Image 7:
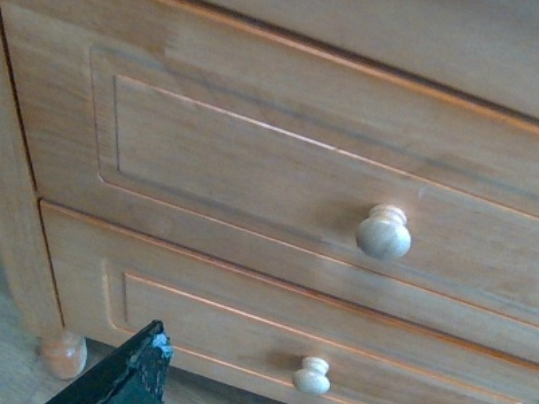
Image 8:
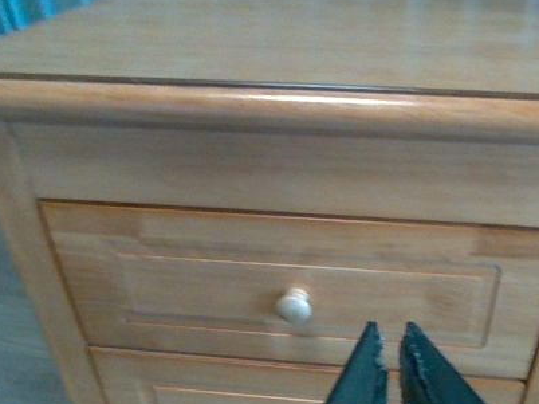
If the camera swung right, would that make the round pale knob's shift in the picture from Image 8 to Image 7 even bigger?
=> no
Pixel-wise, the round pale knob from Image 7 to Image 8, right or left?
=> left
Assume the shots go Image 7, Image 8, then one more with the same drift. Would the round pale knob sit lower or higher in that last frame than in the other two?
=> lower
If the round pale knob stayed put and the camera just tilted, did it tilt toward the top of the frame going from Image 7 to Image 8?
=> yes
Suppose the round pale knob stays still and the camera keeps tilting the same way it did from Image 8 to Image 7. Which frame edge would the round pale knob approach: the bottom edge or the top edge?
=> the top edge
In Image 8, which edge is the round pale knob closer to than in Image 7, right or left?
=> left
